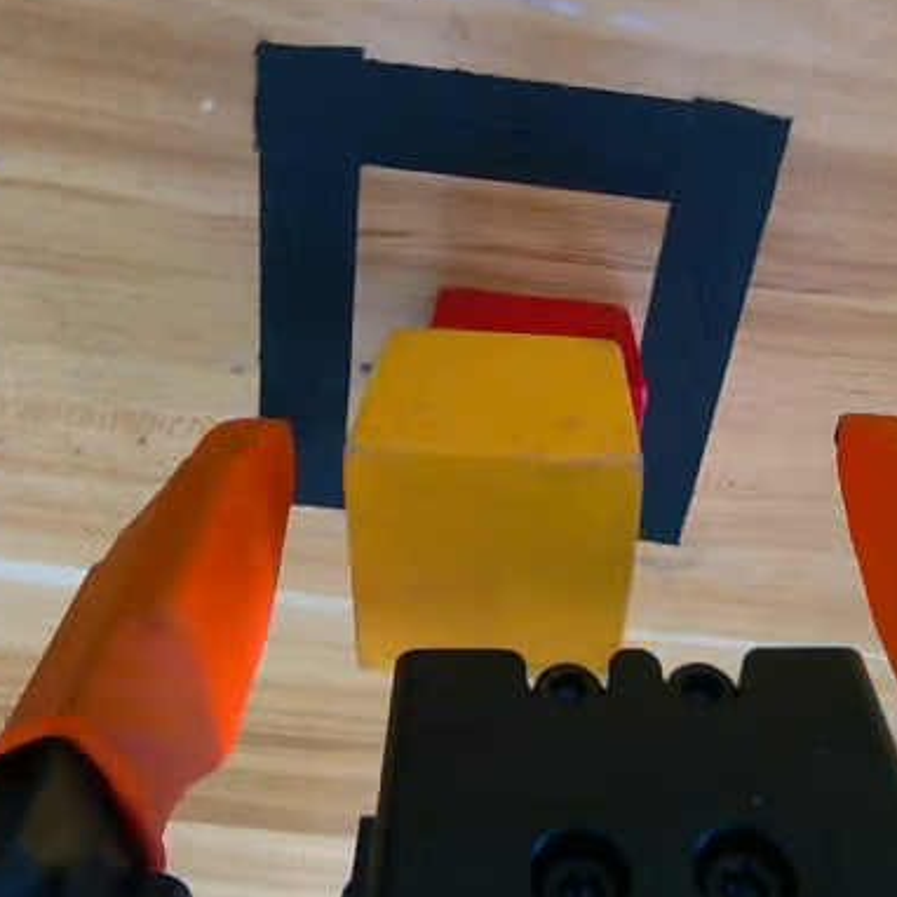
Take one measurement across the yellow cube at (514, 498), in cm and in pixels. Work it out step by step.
Real size ≈ 3.9 cm
Edges: (345, 497), (639, 500)
Size in pixels = √((639 - 345)² + (500 - 497)²) = 294 px
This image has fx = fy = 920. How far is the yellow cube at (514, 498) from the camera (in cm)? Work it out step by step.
Distance = focal length × real size / size in pixels = 920 × 3.9 / 294 = 12.2 cm
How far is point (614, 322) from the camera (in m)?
0.190
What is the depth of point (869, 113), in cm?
17.7
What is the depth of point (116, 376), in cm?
20.4
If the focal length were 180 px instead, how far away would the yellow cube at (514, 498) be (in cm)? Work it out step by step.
Distance = focal length × real size / size in pixels = 180 × 3.9 / 294 = 2.4 cm
